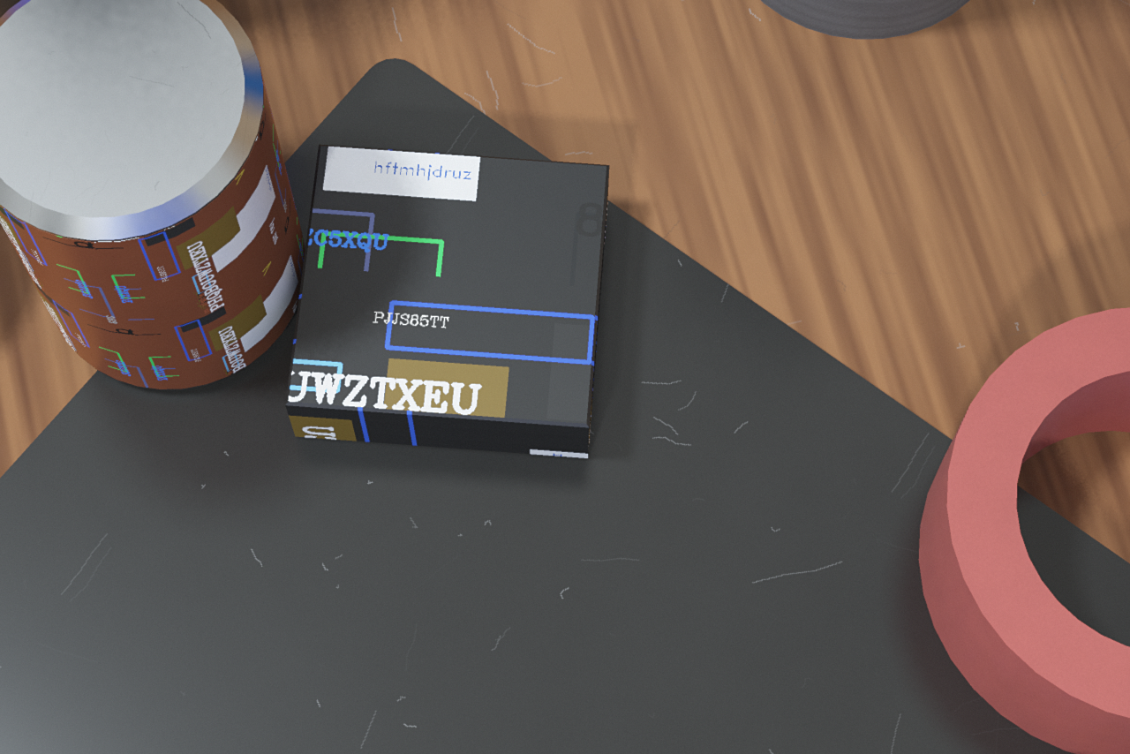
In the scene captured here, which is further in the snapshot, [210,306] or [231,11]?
[231,11]

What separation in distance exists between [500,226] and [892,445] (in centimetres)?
12.5

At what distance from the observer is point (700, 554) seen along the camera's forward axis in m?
0.625

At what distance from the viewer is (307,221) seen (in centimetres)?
66.0

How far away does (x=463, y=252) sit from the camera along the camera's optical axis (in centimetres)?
62.7

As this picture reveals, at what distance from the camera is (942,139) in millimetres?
671

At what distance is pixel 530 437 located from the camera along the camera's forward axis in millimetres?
621

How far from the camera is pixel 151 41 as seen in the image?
21.89 inches

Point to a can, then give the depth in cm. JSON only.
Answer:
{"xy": [147, 185], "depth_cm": 54.2}

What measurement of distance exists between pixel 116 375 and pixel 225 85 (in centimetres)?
11.6

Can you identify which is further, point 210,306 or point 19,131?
point 210,306

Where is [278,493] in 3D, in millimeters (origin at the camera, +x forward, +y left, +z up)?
(630, 79, -32)

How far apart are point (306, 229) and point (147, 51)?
113 millimetres

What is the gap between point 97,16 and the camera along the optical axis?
1.832 ft

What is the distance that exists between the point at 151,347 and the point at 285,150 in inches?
3.53

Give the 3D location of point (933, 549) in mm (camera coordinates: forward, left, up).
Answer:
(602, -97, -45)

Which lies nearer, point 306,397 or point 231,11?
point 306,397

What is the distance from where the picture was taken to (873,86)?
2.220 feet
